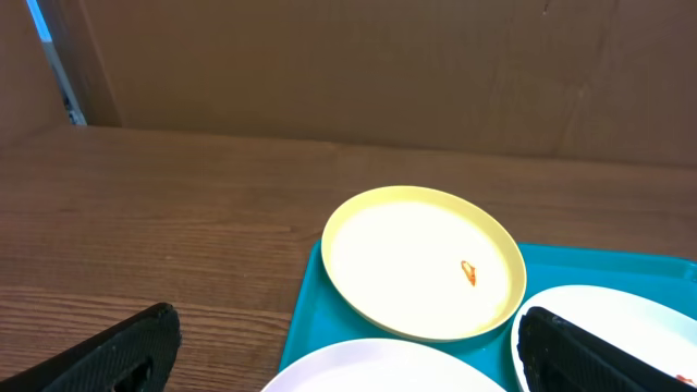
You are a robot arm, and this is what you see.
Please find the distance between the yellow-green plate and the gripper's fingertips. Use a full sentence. Measured from the fingertips, the yellow-green plate is 0.263 metres away.
